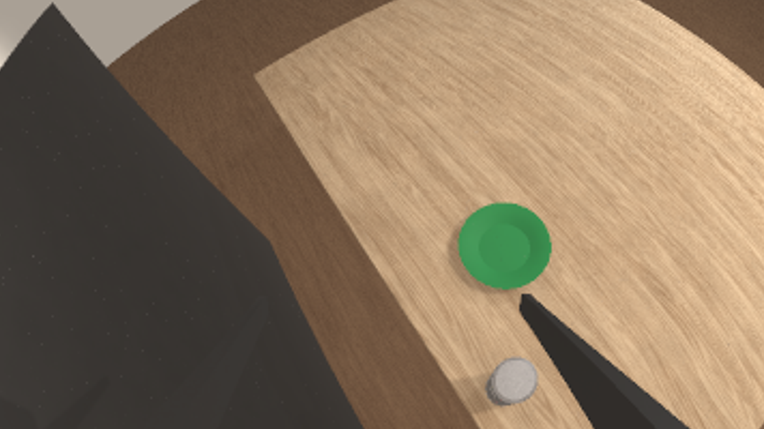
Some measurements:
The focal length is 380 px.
find the forward offset of the can at (511, 382) from the fingertips along the tool axis
~191 mm

Which way should the end effector shift to line up with the can at (511, 382), left or right?
right

Up or down, in the image from the gripper's camera, to point the fingers at the can at (511, 382)?
down

Quick sanity check: is the spot at pixel (516, 389) closer than 200 mm to the end effector tips?
nope

Work out how the tool tip must move in its own frame to touch the spot at pixel (59, 357).
left by 314 mm, then down by 133 mm, then forward by 104 mm

